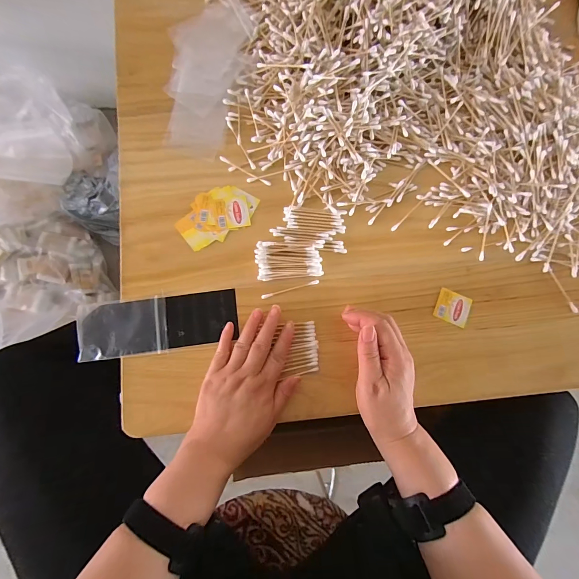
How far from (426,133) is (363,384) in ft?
1.116

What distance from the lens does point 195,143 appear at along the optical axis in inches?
16.37

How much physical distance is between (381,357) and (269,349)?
123mm

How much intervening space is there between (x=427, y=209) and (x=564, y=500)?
1.029 m

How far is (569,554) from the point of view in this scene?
0.876 meters

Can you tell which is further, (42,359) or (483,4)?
(42,359)

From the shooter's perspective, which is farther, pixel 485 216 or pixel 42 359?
pixel 42 359

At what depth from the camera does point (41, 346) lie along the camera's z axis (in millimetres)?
519

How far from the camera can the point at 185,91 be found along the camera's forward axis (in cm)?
41.9

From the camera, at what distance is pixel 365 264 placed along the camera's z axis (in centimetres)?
41.4

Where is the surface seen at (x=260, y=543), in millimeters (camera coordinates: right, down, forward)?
(-38, 334, 427)

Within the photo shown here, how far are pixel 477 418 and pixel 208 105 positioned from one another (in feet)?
1.885

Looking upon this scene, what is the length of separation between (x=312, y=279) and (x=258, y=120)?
0.215 m

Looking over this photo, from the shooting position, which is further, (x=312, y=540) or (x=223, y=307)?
(x=312, y=540)

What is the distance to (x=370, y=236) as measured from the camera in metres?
0.419

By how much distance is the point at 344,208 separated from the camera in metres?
0.413

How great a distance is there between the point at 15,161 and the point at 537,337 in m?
1.208

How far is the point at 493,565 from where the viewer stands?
273 mm

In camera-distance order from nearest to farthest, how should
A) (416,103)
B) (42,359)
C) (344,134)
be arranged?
(344,134) < (416,103) < (42,359)

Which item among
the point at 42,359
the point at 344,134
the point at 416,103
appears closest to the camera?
the point at 344,134

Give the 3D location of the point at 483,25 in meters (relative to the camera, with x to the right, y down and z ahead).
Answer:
(0.258, -0.351, 0.433)

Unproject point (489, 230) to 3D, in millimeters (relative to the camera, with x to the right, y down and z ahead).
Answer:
(262, -77, 427)

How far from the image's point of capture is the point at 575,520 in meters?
0.895
